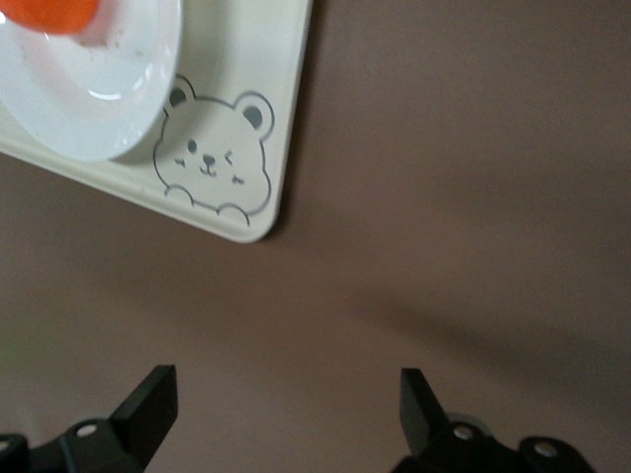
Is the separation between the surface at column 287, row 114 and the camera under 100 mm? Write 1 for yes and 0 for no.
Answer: 0
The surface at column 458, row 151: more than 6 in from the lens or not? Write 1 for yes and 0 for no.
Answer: 1
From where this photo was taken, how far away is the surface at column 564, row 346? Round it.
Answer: Depth: 23 cm.
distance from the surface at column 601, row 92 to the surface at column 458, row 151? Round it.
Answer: About 7 cm apart.
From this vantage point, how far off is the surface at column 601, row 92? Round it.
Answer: It's roughly 19 cm from the lens.
